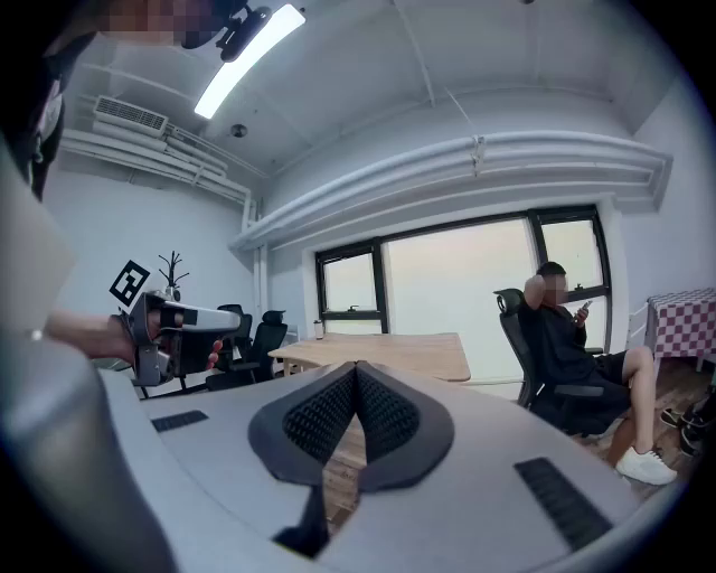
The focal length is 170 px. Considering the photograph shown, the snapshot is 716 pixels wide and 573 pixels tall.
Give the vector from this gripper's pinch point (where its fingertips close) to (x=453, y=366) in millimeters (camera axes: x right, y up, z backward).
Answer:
(449, -347, -589)

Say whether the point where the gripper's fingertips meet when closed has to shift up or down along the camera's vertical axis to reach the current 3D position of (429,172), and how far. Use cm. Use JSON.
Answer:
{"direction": "up", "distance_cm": 80.4}

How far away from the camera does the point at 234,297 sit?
2.025 m

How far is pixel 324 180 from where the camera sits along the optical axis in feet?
5.659

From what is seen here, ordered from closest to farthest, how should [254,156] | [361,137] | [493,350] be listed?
[493,350] < [361,137] < [254,156]

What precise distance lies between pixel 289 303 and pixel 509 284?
2.444 meters

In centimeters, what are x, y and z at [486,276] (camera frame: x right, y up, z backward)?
(115.8, 4.6, -135.5)

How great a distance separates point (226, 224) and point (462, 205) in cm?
281.0

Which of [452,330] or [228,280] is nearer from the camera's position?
[452,330]

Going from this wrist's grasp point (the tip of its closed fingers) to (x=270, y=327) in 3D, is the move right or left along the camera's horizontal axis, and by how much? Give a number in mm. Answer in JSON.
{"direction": "left", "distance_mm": 914}

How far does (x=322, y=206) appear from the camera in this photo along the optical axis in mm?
1382

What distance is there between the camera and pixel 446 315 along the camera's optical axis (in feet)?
5.024

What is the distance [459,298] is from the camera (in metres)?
1.477

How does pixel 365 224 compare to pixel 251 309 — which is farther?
pixel 251 309

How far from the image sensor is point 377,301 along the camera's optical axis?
180.2cm

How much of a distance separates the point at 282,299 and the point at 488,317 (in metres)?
2.389

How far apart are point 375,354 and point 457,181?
1.400 meters

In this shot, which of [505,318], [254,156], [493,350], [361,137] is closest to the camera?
[505,318]

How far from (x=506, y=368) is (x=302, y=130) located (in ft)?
11.349

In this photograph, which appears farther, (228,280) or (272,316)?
(228,280)

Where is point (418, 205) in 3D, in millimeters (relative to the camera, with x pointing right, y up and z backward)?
(497, 649, -1324)

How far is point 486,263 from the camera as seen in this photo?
135.1 centimetres

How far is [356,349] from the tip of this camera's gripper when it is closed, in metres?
1.137

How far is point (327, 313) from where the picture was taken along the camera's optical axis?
213.1 cm

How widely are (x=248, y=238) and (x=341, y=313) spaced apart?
4.965ft

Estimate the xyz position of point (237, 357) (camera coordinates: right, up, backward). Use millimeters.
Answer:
(-1384, -855, -1584)

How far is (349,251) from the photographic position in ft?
6.519
